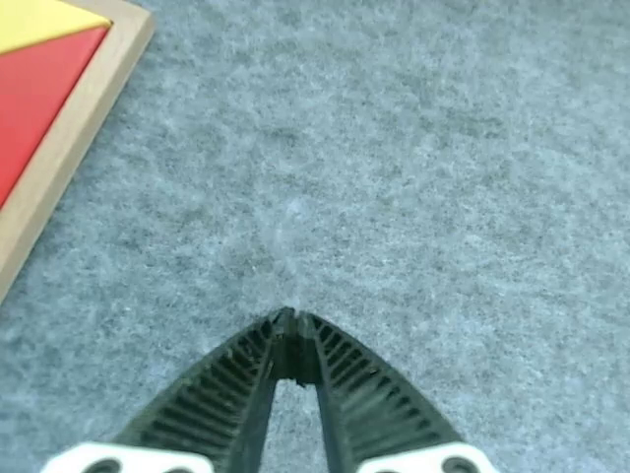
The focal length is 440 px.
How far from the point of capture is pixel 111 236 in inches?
5.79

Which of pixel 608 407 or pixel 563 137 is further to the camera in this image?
pixel 563 137

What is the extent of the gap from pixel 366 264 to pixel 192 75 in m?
0.10

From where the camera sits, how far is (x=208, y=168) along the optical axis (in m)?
0.16

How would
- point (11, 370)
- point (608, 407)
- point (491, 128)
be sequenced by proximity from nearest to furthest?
1. point (11, 370)
2. point (608, 407)
3. point (491, 128)

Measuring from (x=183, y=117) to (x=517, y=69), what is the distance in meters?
0.14

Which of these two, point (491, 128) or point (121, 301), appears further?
point (491, 128)

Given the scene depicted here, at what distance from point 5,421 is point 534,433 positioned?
165mm

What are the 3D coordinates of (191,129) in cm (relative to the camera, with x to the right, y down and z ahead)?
(-4.9, -3.9, 16.1)

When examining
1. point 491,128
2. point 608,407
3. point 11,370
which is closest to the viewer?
point 11,370

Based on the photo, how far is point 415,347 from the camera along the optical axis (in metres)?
0.15

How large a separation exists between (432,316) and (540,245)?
5.2cm

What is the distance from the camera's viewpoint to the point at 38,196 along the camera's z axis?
0.14 meters

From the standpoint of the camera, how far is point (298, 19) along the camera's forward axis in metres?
0.18

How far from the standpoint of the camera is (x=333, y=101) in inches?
6.77

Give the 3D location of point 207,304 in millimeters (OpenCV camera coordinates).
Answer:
(-39, 22, 145)

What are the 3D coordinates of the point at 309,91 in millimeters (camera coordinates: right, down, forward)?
(-6, -57, 172)

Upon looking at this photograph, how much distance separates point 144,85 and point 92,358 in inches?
3.80

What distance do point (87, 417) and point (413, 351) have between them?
10.3 centimetres

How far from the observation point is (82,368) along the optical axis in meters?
0.14

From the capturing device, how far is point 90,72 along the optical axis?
152mm

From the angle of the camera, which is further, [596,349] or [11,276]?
[596,349]

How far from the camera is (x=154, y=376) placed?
0.451 feet
